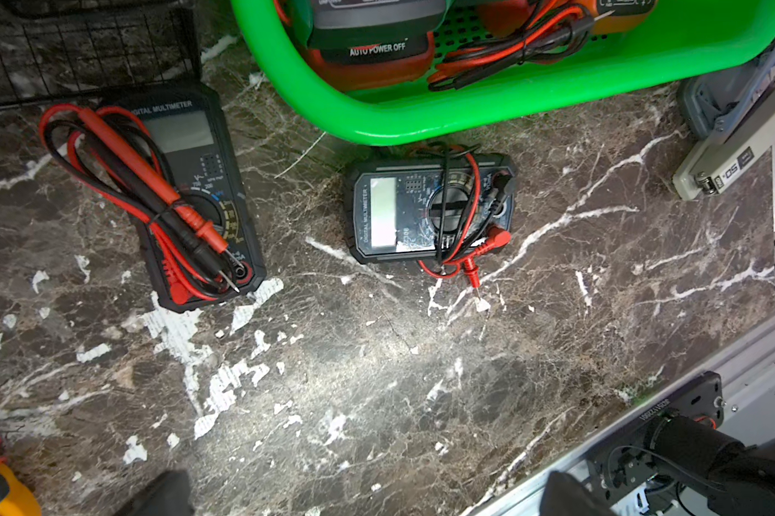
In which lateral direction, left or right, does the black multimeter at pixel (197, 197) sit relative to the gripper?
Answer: left
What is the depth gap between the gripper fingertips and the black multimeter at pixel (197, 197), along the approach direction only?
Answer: 15.6 cm
